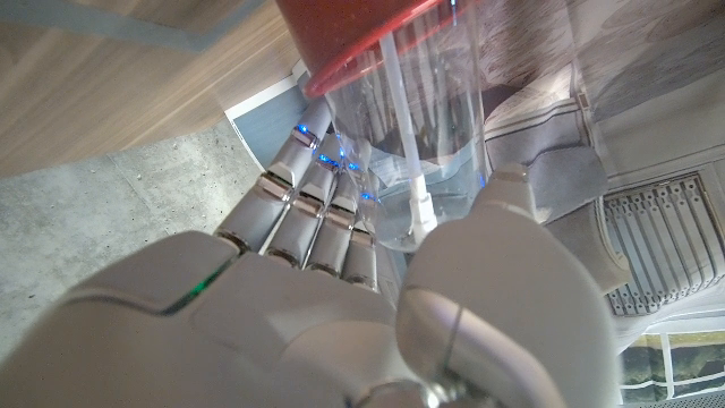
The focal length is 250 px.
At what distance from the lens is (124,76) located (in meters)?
0.185

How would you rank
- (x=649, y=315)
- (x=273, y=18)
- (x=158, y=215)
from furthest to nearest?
(x=649, y=315)
(x=158, y=215)
(x=273, y=18)

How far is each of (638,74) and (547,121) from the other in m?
0.122

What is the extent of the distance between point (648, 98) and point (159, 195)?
0.723 m

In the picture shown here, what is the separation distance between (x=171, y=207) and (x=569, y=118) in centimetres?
63.8

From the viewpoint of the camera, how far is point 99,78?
172 mm

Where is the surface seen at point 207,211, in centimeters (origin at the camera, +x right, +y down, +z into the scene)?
(-26.2, 0.2, 43.9)

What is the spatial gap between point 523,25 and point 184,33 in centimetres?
43.6

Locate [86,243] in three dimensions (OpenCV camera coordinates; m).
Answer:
(-0.299, 0.034, 0.277)

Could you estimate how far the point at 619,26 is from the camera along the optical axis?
0.358 metres

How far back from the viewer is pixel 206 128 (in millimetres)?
481

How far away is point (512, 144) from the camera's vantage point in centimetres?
40.2

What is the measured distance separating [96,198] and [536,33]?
61.8cm

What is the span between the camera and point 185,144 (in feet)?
1.457

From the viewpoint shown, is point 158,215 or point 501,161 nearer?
point 158,215

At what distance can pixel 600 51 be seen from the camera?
1.225ft

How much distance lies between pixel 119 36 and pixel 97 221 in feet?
0.798

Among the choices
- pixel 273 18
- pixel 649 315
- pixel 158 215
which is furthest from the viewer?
pixel 649 315

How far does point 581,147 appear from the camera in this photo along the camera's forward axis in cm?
41.1

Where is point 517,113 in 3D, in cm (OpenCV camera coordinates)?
(24.9, -13.9, 39.2)

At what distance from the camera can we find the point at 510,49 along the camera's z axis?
1.238 ft

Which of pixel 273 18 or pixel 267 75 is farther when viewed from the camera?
pixel 267 75

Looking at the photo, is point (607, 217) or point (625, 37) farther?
point (607, 217)
